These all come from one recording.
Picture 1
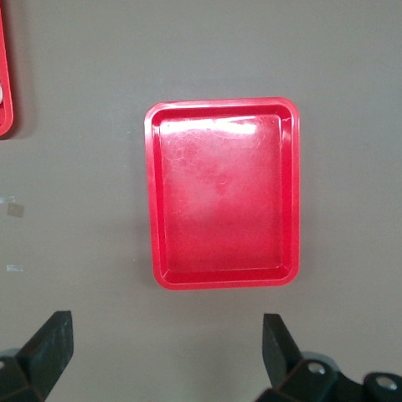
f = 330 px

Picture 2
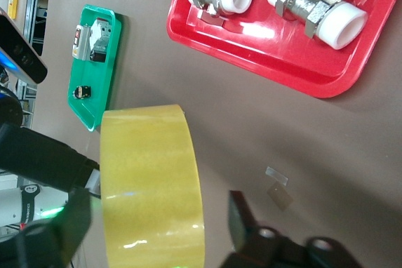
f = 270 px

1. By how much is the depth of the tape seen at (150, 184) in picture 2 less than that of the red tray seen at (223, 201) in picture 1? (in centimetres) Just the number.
46.1
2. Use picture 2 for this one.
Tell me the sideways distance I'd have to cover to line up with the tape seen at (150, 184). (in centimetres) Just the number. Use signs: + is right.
-0.4
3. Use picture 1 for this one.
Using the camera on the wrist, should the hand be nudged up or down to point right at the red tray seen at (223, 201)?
up
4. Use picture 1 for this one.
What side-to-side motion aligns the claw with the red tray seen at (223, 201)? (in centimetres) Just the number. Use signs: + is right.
+7.2
